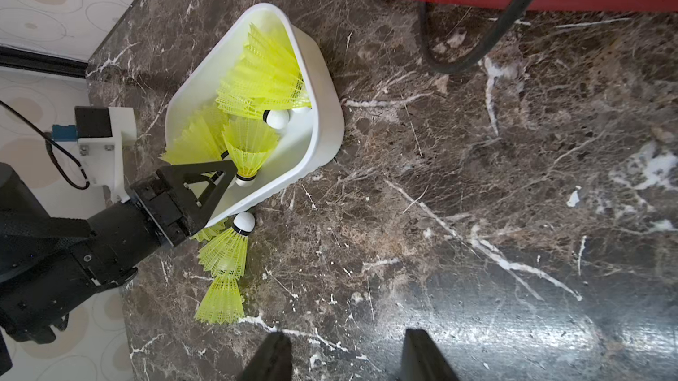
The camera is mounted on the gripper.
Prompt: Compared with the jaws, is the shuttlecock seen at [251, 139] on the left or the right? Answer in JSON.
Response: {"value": "left"}

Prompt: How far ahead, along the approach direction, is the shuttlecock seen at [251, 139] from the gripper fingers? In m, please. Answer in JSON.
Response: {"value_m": 0.280}

